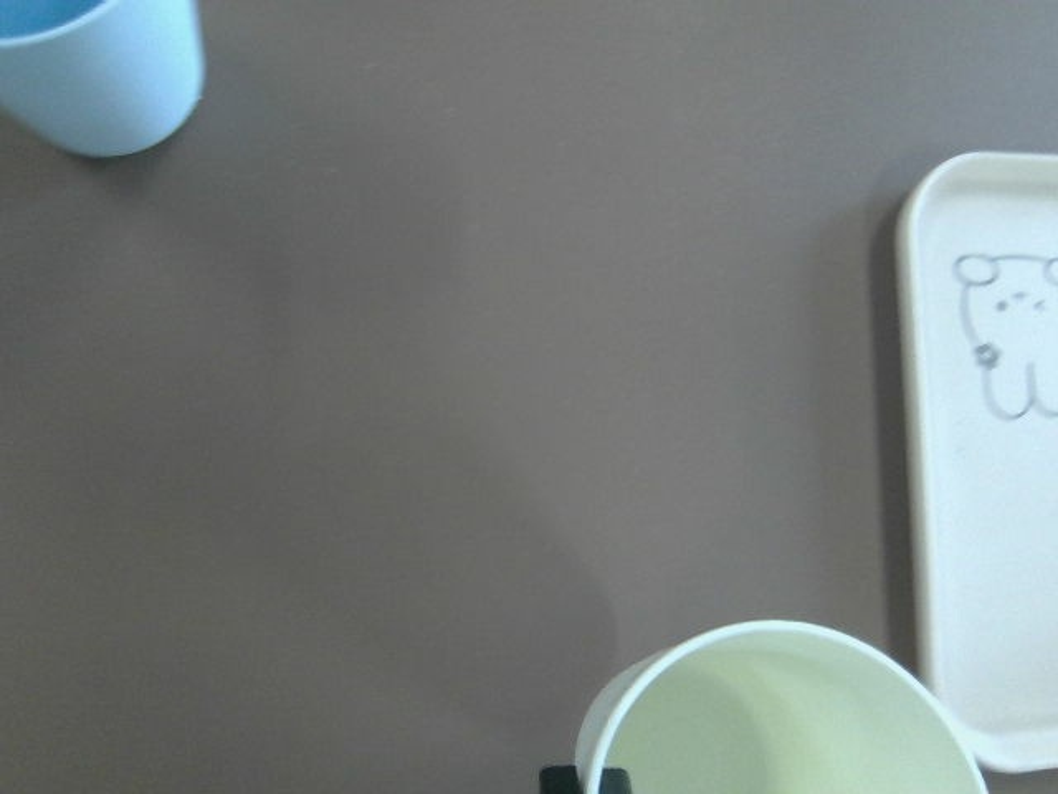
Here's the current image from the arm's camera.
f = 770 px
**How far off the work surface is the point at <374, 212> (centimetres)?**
about 0.0cm

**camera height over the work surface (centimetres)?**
about 25.6cm

